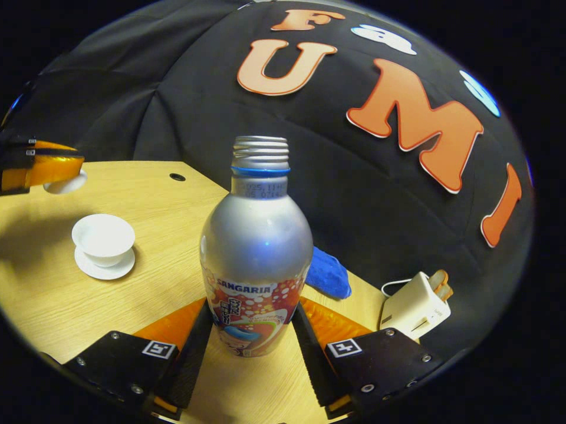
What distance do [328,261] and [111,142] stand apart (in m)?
0.847

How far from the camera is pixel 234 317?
3.41 inches

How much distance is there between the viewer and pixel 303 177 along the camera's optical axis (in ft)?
1.495

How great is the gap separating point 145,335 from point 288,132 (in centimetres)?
48.8

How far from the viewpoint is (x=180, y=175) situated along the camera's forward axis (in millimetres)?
521

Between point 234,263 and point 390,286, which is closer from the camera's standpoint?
point 234,263

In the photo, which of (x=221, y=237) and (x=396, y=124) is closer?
(x=221, y=237)

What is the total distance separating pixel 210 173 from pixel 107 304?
526 millimetres

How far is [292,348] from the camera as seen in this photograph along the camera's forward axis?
20.8cm

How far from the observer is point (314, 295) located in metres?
0.352

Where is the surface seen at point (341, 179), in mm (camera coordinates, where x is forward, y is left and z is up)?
(422, -137, 84)

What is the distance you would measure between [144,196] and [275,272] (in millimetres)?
417

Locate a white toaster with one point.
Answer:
[416, 305]

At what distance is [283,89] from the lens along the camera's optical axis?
0.391 metres

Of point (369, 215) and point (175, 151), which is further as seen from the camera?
point (175, 151)

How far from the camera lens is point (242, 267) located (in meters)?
0.074

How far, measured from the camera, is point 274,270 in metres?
0.076

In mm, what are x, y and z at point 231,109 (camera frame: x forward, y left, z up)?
(452, 132, 333)

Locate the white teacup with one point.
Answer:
(104, 237)

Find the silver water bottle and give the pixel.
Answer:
(256, 254)
